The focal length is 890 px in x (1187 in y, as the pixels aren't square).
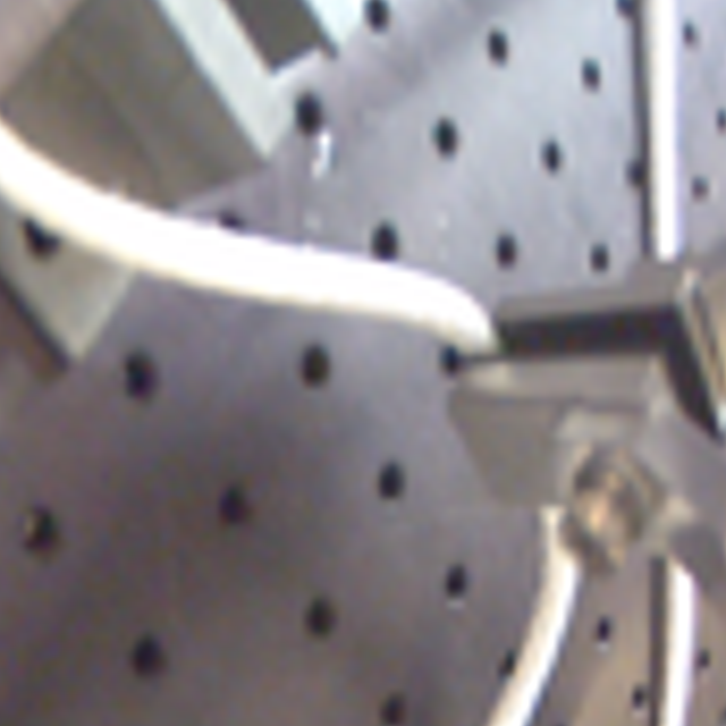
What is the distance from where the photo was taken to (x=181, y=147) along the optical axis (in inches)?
5.01

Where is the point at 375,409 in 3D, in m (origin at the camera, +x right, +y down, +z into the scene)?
(0.002, 0.007, 0.166)

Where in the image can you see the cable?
(223,249)

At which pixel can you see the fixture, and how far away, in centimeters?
[198,63], 11.3 centimeters

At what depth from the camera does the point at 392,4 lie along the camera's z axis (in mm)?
170

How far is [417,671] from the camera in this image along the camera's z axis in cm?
17.3

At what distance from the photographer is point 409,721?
172mm

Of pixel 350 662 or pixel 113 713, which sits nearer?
pixel 113 713

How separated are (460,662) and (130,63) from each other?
113mm

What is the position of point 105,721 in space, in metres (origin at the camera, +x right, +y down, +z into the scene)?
(-0.041, 0.043, 0.133)

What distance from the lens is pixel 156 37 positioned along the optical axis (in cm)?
11.4

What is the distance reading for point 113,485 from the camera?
13.4cm

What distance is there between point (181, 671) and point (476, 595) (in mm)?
69

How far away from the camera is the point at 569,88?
20.5cm

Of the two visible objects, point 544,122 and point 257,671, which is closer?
point 257,671

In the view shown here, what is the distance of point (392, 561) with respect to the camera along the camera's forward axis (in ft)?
0.555

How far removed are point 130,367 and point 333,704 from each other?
0.198 ft

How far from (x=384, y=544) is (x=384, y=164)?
54 mm

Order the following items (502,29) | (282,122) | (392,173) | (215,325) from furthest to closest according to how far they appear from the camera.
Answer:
(502,29) > (392,173) > (215,325) > (282,122)
